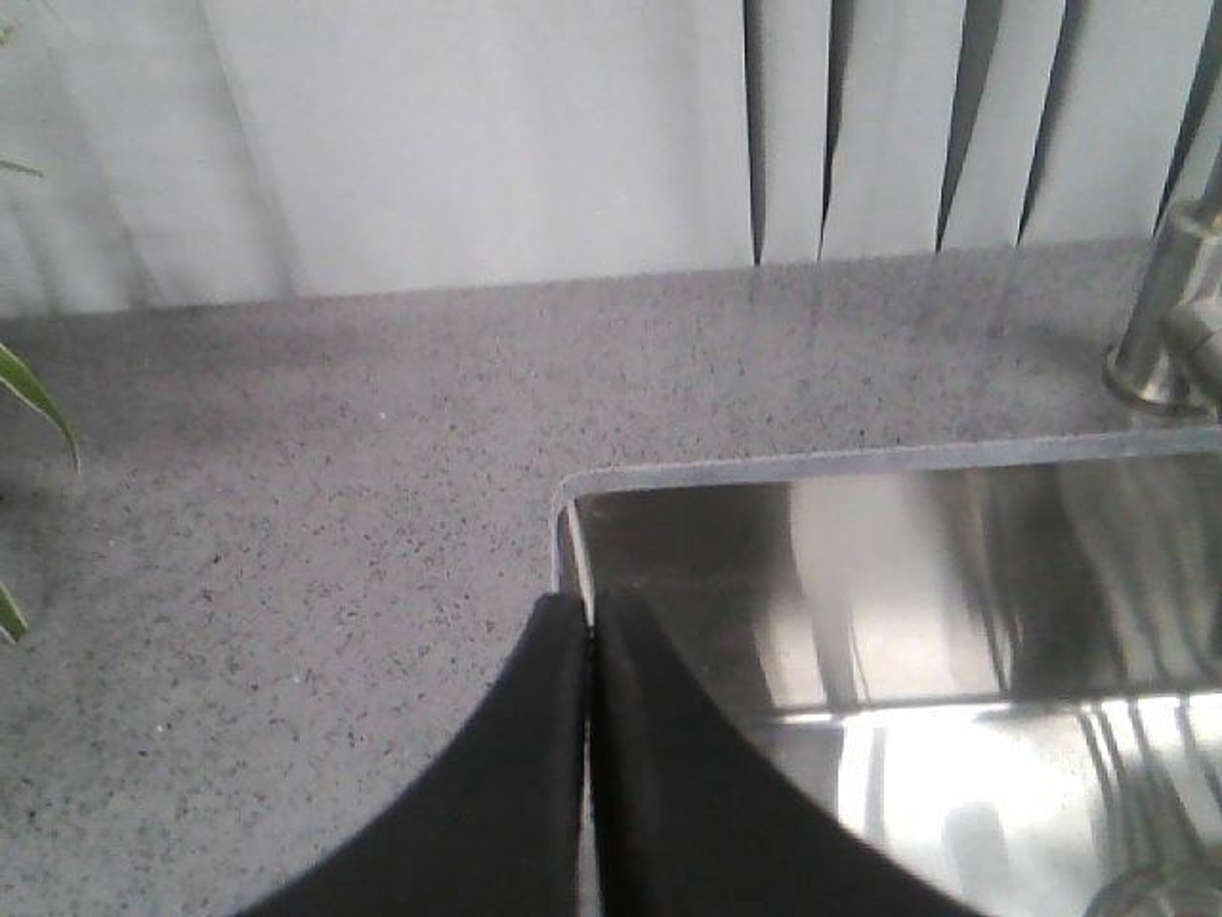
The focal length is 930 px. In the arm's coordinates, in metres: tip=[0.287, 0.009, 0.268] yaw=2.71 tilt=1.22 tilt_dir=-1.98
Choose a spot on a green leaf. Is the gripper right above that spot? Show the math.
Green leaf: at (35, 400)
Spot straight below the gripper: below the image
Gap right in the image ≈ -0.223 m
Gap up in the image ≈ 0.216 m
Image right, in the arm's axes = (cos(yaw), sin(yaw)) = (cos(2.71), sin(2.71)) = (-0.908, 0.418)
Image up, in the arm's axes = (-sin(yaw), cos(yaw)) = (-0.418, -0.908)
Move = gap right × image right + gap up × image up = -0.223 × (-0.908, 0.418) + 0.216 × (-0.418, -0.908) = (0.112, -0.289) m
Goal = tip + move = (0.287, 0.009) + (0.112, -0.289) = (0.399, -0.280) m
Length of the move = √(0.112² + (-0.289)²) = 0.310 m
Lined up (within 0.02 m)? 0.310 ≥ 0.02, so no
